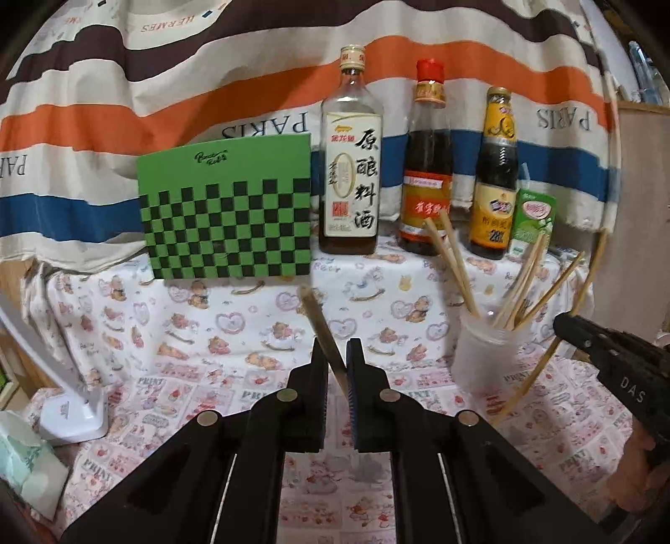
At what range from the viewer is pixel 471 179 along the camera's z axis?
295 millimetres

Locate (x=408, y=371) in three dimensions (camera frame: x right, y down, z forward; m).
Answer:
(0.099, 0.123, 0.318)

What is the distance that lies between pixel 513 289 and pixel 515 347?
9.2cm

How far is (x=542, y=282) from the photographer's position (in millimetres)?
309

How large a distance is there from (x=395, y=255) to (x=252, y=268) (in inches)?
6.43

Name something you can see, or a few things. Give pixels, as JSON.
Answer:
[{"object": "chopstick", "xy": [320, 324]}]

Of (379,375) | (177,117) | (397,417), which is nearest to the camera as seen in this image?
(397,417)

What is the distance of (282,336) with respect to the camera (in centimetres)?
29.9

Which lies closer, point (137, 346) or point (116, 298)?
point (116, 298)

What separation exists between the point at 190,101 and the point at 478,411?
496 mm

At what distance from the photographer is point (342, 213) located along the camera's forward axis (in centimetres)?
27.6

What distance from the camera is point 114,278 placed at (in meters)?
0.244

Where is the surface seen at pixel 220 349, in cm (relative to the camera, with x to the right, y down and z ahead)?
(-14.2, 8.9, 29.5)

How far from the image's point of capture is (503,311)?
281mm

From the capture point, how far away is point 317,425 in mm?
68

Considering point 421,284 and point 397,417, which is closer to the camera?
point 397,417

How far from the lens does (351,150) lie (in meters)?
0.246

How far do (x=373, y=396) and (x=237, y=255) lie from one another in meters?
0.193
